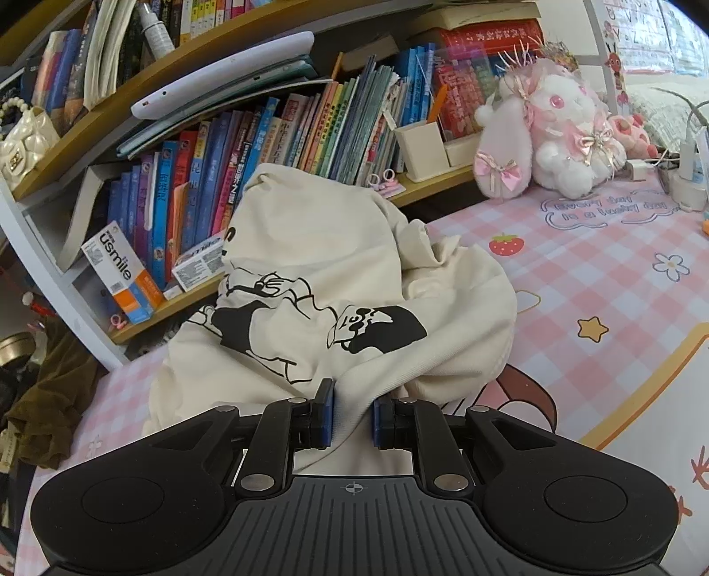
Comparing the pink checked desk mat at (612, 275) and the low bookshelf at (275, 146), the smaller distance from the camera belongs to the pink checked desk mat.
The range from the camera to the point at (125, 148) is 32.7 cm.
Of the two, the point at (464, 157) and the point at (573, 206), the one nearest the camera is the point at (573, 206).
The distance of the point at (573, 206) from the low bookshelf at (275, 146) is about 39.2 cm.
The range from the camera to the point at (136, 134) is 32.0 cm.
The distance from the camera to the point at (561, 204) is 33.3 cm.
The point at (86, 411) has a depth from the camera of 36.6 cm.
